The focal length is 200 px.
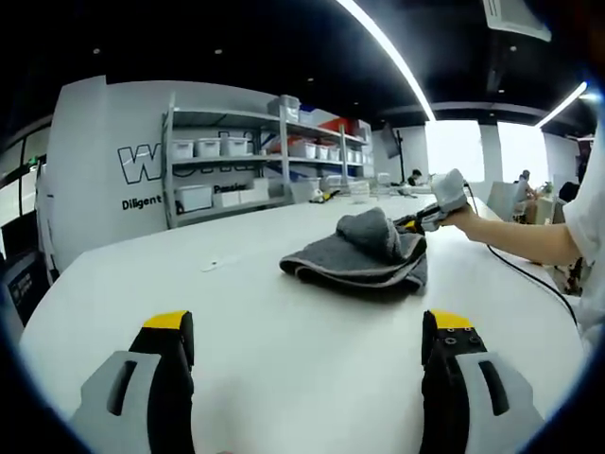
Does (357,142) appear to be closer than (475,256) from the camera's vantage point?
No

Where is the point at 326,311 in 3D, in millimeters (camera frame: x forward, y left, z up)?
(205, -22, -91)

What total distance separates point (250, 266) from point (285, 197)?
2.291m

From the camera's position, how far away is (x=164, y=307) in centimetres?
20.0

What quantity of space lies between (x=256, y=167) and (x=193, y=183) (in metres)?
1.056

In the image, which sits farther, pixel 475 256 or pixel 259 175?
pixel 259 175

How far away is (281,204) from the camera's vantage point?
287.3 centimetres

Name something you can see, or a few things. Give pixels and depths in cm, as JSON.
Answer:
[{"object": "white table", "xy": [236, 312], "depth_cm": 20.6}, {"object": "towel", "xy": [364, 253], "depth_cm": 27.4}]

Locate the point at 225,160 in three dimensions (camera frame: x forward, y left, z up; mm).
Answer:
(2027, 904, 749)

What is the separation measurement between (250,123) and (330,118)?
101.76 inches

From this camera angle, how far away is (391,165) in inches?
230.31

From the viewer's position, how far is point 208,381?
10.7cm

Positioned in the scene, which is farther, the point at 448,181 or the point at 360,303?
the point at 448,181

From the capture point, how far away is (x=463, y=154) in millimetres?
4305

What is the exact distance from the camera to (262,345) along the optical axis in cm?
15.6

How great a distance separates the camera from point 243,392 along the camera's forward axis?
102 mm

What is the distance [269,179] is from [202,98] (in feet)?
5.371

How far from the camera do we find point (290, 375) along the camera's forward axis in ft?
0.400
